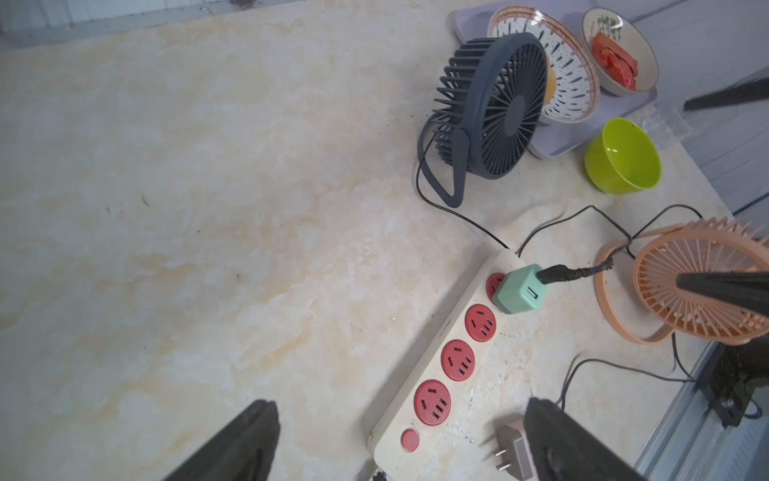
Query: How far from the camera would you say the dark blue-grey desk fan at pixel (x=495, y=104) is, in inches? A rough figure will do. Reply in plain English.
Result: In camera coordinates, the dark blue-grey desk fan at pixel (x=495, y=104) has a depth of 10 in.
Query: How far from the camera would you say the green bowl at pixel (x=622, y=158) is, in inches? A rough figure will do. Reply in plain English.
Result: In camera coordinates, the green bowl at pixel (x=622, y=158) has a depth of 17 in.
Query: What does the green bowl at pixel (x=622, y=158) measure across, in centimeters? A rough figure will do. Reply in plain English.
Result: Edge to edge, the green bowl at pixel (x=622, y=158) spans 11 cm.
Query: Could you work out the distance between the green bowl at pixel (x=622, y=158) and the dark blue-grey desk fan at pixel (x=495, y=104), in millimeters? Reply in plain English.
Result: The 3D distance between the green bowl at pixel (x=622, y=158) and the dark blue-grey desk fan at pixel (x=495, y=104) comes to 312 mm.
